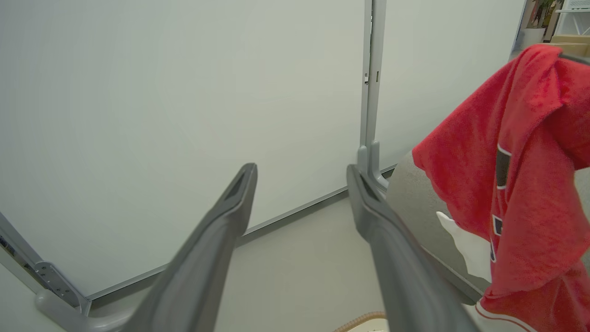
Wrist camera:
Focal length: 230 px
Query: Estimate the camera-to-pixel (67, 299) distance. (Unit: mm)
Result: 532
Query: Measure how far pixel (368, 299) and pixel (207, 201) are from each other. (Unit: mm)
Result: 510
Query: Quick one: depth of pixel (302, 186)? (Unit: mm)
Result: 776
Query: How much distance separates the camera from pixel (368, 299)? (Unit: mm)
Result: 586
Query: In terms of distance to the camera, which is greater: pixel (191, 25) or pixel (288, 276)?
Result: pixel (288, 276)
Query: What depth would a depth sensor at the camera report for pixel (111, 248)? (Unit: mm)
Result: 548
